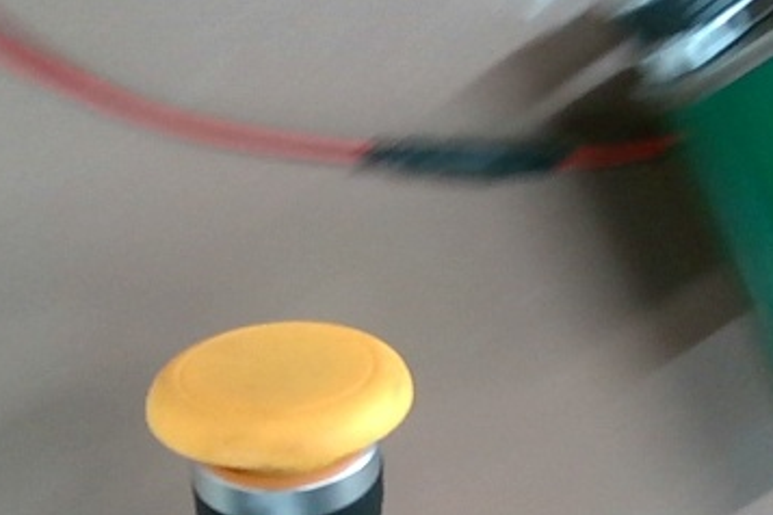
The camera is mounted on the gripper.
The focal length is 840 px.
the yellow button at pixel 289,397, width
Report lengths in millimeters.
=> 39 mm
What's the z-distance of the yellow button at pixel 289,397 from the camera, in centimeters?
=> 12.3 cm
